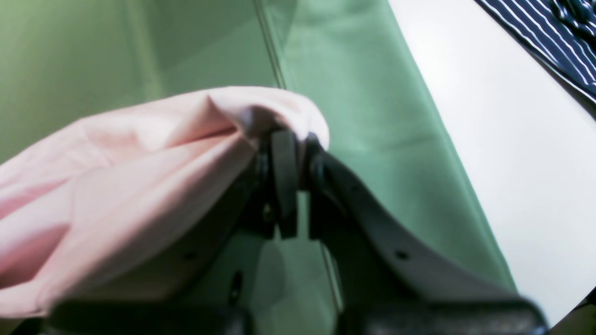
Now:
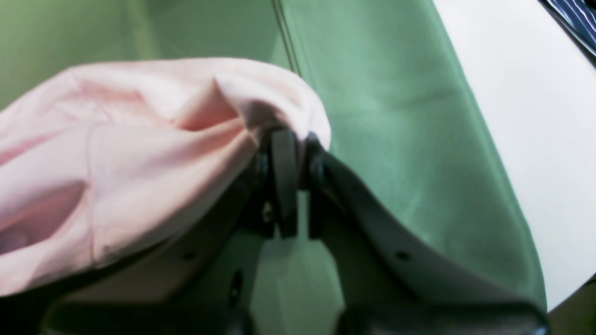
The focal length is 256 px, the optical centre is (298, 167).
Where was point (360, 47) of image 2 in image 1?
[348, 96]
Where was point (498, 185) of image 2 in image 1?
[476, 223]
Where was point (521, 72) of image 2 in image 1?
[494, 117]
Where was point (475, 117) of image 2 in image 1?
[453, 160]
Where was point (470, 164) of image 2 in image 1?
[450, 202]
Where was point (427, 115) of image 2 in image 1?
[409, 157]
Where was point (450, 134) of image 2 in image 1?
[430, 175]
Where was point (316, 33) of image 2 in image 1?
[309, 84]
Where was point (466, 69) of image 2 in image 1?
[444, 115]
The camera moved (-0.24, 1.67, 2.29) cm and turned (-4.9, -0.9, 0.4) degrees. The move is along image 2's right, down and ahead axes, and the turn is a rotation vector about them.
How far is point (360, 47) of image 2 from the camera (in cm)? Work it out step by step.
In image 1: (348, 96)
Lens distortion: small
Corrected for the turn = (348, 96) rotated by (4.9, 0.9, -0.4) degrees = (353, 71)
Disparity in y = 71 - 47 = 24 px
Pixels from centre = 71 - 167 = -96 px
Depth = (focal length * move down - pixels from centre * move ahead) / disparity = (256 * 1.67 - (-96) * 2.29) / 24 = (427.52 - (-219.84)) / 24 = 647.36 / 24 = 27.0 cm
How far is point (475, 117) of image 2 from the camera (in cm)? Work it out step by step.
In image 1: (453, 160)
Lens distortion: small
Corrected for the turn = (453, 160) rotated by (4.9, 0.9, -0.4) degrees = (459, 137)
Disparity in y = 137 - 117 = 20 px
Pixels from centre = 137 - 167 = -30 px
Depth = (focal length * move down - pixels from centre * move ahead) / disparity = (256 * 1.67 - (-30) * 2.29) / 20 = (427.52 - (-68.7)) / 20 = 496.22 / 20 = 24.8 cm
